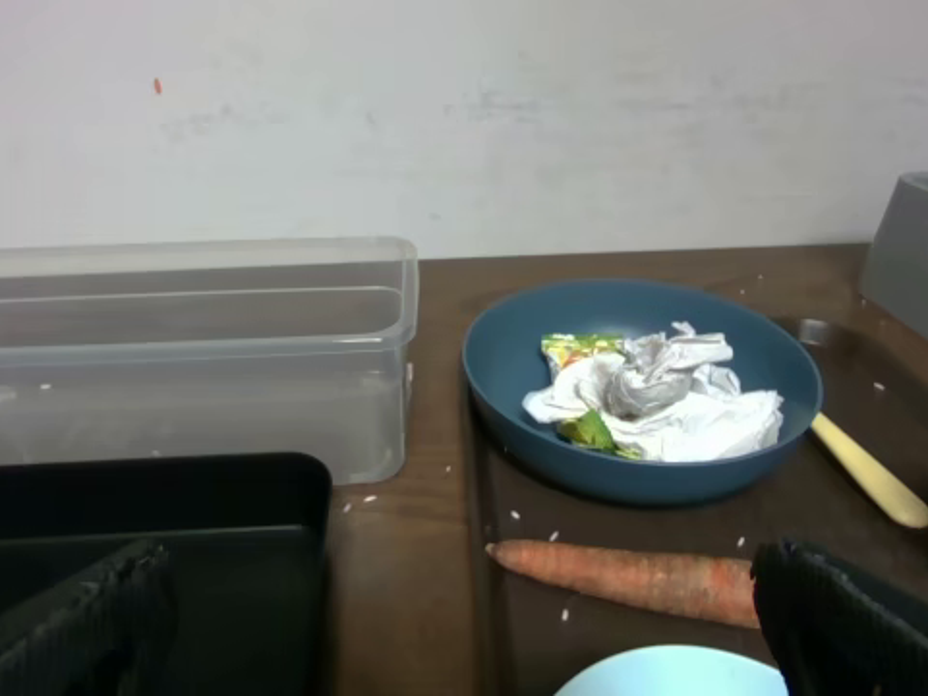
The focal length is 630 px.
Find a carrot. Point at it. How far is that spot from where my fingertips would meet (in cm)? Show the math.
Where the fingertips would meet: at (454, 571), depth: about 9.5 cm
Carrot: at (631, 577), depth: about 26.7 cm
Forward = object depth - fingertip depth = 26.7 - 9.5 = 17.2 cm
Right of the fingertips: about 7.4 cm
Down from the fingertips: about 6.3 cm
Total distance = sqrt(forward^2 + right^2 + down^2) = sqrt(17.2^2 + 7.4^2 + 6.3^2) = 19.8 cm
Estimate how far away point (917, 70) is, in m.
0.57
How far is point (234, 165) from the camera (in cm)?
56.1
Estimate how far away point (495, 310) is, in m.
0.42
